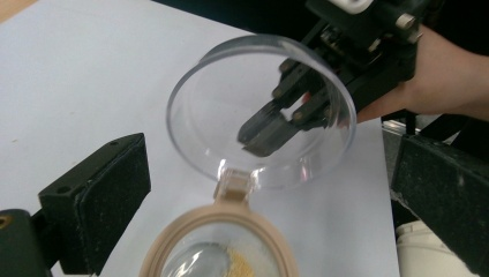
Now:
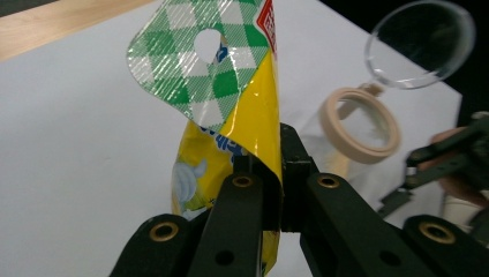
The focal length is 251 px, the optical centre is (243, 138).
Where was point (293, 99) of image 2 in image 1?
[154, 191]
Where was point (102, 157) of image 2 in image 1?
out of view
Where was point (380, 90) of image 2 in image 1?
[243, 193]
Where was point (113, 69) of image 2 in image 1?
out of view
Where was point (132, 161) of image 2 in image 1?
out of view
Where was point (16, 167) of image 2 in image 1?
out of view
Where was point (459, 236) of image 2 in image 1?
on the gripper
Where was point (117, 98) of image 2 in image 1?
out of view
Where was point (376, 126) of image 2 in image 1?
[261, 248]
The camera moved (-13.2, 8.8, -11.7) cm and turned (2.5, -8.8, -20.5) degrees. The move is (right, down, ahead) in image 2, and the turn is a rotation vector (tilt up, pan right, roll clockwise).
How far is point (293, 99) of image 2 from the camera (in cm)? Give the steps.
Same point in image 1: (154, 191)
Lens distortion: small
With the camera's turn undone = (154, 191) rotated by (-2.5, 8.8, 20.5) degrees = (180, 173)
Shift in x = 180 - 293 = -113 px
Pixels from centre = 180 - 243 = -63 px
Depth = (focal length * move right - pixels from centre * move ahead) / shift = (251 * (-13.2) - (-63) * (-11.7)) / (-113) = (-3313.2 - 737.1) / (-113) = -4050.3 / (-113) = 35.8 cm
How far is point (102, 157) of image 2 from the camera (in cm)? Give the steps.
Same point in image 1: out of view, so can't triangulate
Depth by eye ~ 24.3 cm
